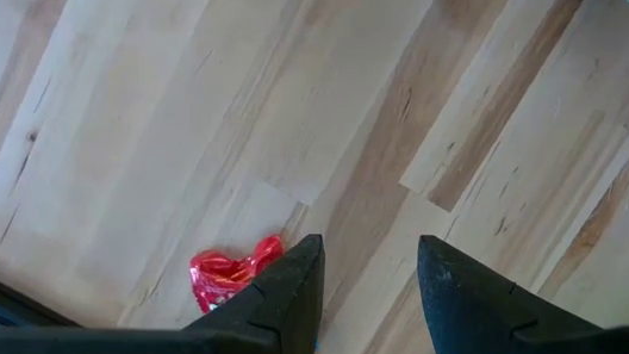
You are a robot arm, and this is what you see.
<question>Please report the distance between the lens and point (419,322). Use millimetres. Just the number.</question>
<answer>285</answer>
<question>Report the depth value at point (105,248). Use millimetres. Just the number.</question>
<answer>303</answer>
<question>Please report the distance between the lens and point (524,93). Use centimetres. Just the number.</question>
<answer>26.1</answer>
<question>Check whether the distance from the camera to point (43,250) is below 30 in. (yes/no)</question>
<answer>Yes.</answer>
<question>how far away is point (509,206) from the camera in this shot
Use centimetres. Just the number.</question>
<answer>27.0</answer>
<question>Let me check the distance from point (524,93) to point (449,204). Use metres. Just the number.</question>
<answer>0.093</answer>
